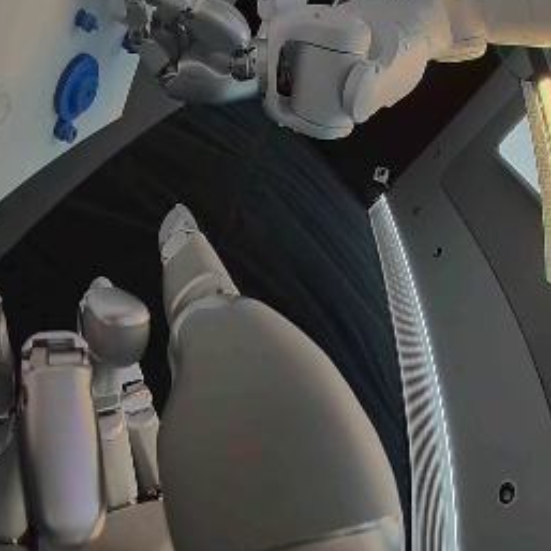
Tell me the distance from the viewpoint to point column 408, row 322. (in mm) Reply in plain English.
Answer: The camera sees point column 408, row 322 at a depth of 1971 millimeters.
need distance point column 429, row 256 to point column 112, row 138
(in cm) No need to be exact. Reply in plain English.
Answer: The 3D distance between point column 429, row 256 and point column 112, row 138 comes to 235 centimeters.
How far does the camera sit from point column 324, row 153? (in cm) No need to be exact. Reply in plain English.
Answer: In camera coordinates, point column 324, row 153 has a depth of 299 centimeters.
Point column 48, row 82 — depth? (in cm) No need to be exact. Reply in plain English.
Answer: Point column 48, row 82 lies at roughly 19 centimeters from the camera.
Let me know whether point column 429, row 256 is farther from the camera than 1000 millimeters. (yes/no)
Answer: yes
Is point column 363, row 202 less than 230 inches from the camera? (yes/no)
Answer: yes
